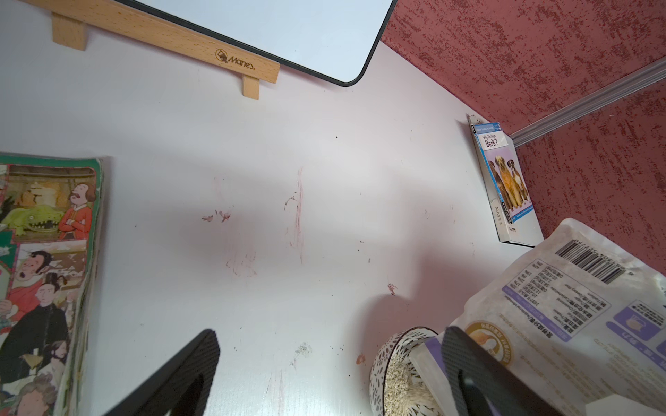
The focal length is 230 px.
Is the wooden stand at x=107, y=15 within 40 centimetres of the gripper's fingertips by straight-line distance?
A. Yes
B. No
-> A
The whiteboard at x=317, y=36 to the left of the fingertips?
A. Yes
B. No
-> A
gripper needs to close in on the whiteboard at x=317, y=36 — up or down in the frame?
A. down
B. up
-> B
